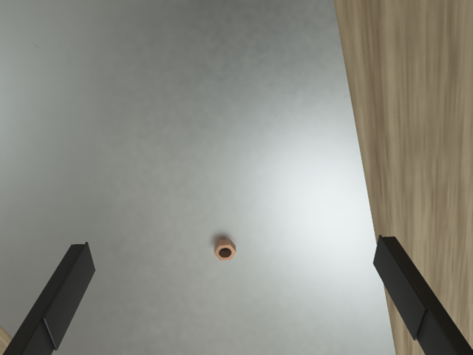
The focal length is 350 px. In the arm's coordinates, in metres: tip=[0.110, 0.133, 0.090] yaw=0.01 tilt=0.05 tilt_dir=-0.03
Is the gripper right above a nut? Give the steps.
Nut: pixel (226, 254)
Where the gripper would land: (225, 156)
Error right in the picture ≈ -0.002 m
Error up in the picture ≈ -0.072 m
Picture right, in the arm's axes = (cos(yaw), sin(yaw)) = (cos(0.01), sin(0.01)) = (1.000, 0.010)
Picture up, in the arm's axes = (-sin(yaw), cos(yaw)) = (-0.010, 1.000)
Move = error right · picture right + error up · picture up = -0.002 · (1.000, 0.010) + (-0.072) · (-0.010, 1.000) = (-0.001, -0.072) m
New position = tip + move = (0.110, 0.133) + (-0.001, -0.072) = (0.109, 0.061) m
Length of the move = √((-0.001)² + (-0.072)²) = 0.072 m
Lined up (within 0.02 m)? 0.072 ≥ 0.02, so no
